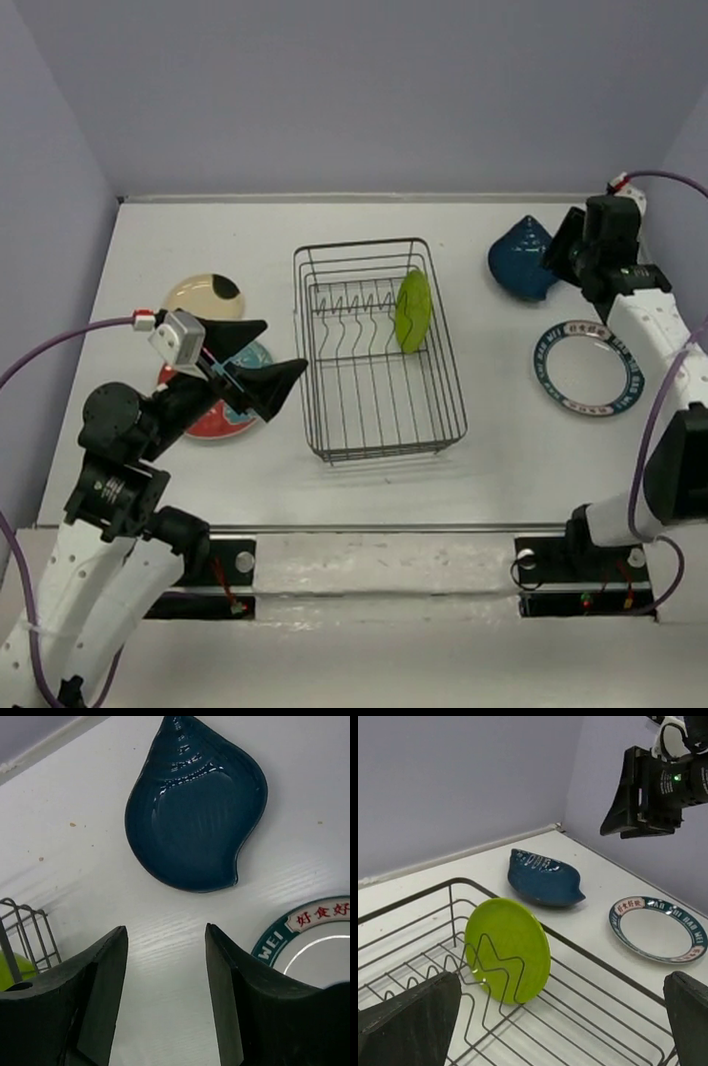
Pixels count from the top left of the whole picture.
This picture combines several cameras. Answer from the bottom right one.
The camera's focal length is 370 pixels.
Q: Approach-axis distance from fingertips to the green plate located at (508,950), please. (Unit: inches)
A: Close to 8.8 inches.
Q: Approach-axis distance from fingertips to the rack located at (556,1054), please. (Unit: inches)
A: Close to 4.0 inches.
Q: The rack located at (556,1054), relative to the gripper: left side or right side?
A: From what I can see, left.
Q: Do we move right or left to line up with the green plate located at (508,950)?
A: Left, no doubt.
